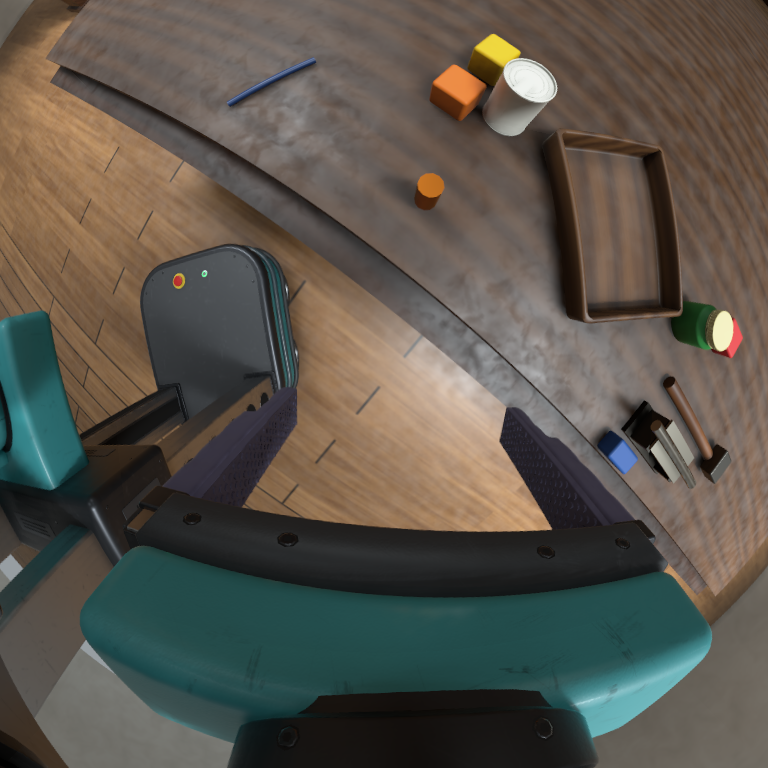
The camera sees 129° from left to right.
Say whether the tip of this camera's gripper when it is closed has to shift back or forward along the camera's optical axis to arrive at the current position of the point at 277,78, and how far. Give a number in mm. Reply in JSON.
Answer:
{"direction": "forward", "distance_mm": 99}

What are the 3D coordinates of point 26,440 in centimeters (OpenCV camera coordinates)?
(-46.9, 7.4, 26.7)

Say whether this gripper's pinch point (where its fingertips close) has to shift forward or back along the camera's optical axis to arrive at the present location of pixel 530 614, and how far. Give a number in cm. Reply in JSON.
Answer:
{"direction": "back", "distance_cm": 15.8}

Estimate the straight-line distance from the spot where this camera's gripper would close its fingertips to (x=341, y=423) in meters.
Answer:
1.11

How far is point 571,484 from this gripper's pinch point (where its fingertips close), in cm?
11.2

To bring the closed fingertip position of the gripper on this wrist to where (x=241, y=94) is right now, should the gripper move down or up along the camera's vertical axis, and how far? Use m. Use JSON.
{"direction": "up", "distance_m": 0.403}

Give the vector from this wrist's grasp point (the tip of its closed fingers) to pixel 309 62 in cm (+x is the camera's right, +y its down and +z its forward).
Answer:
(-10.8, -43.9, 9.1)

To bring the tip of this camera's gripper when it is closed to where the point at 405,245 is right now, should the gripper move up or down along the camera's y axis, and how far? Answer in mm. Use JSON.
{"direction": "up", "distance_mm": 182}

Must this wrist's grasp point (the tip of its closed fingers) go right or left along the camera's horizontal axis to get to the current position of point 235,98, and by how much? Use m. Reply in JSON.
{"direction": "left", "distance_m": 0.208}

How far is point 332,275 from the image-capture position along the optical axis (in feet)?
3.73

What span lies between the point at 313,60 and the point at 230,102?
123 mm

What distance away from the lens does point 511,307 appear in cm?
39.5

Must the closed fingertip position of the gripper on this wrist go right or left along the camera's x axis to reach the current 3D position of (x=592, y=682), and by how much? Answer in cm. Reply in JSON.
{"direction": "right", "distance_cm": 2.3}

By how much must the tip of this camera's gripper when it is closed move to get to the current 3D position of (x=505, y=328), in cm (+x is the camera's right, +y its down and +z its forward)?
(14.0, -8.9, 19.6)

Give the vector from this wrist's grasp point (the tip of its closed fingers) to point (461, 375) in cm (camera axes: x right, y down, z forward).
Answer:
(27.2, -5.1, 101.7)

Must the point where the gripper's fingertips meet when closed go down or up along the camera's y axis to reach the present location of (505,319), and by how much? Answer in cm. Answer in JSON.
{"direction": "up", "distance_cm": 9.9}

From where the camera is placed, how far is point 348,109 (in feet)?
1.08

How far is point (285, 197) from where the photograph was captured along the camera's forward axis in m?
0.42
